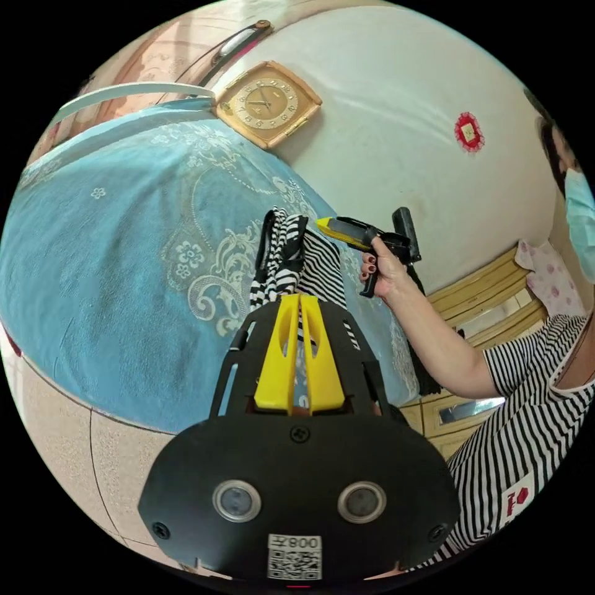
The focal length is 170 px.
The camera sees pixel (187, 360) at a depth of 17 cm.
The camera sees pixel (423, 416) at a depth of 147 cm.
The camera sees pixel (376, 324) at a depth of 77 cm.
The camera sees pixel (332, 287) at a depth of 53 cm.
